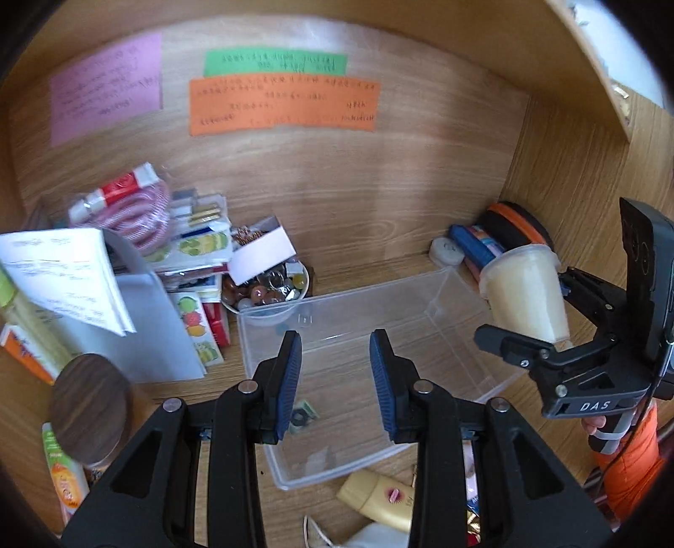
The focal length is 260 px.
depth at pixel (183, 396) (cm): 22.1
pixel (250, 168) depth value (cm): 25.9
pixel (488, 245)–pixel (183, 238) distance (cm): 43.3
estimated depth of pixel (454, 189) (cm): 39.1
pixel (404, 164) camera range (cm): 32.9
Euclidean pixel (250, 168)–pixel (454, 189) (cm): 32.2
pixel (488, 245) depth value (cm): 38.5
